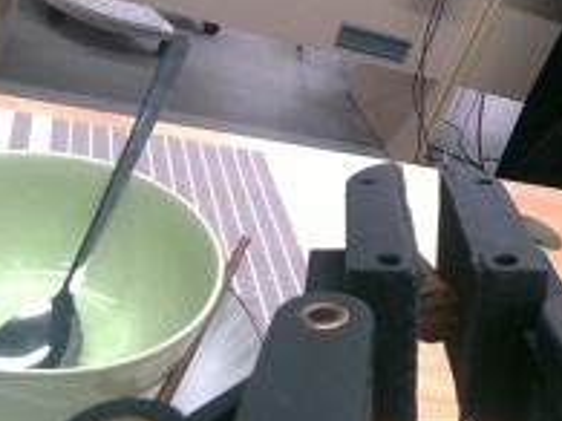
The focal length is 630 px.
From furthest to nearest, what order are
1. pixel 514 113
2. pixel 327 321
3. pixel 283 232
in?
pixel 514 113 → pixel 283 232 → pixel 327 321

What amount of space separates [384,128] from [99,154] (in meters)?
1.68

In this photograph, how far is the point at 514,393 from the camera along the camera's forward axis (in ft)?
0.26

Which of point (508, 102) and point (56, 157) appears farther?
point (508, 102)

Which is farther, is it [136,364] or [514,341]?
[136,364]

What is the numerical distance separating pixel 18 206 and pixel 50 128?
169 mm

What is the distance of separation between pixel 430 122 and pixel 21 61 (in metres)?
1.13

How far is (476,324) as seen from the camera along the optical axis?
7.7 centimetres

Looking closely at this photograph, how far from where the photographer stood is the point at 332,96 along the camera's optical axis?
2.22 m

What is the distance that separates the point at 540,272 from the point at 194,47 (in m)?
2.19

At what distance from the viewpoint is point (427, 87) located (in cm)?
177.0

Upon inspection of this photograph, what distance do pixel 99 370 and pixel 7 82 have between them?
5.199 feet

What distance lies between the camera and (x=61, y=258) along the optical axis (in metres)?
0.29

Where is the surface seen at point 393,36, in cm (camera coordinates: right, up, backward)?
(29.7, 46.0, -160.7)

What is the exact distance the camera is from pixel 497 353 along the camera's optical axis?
78 millimetres

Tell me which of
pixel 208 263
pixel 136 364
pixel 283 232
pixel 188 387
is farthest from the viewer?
pixel 283 232

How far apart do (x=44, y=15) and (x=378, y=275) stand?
2115mm

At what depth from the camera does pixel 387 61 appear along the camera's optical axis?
1655 mm

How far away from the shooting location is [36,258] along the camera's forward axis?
0.929ft

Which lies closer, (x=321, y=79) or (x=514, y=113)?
(x=514, y=113)

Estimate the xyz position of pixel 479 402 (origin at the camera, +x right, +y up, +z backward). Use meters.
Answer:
(0.026, -0.025, -0.081)

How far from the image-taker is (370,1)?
153.6cm

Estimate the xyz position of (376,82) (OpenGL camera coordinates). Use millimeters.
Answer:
(331, 444, -2124)
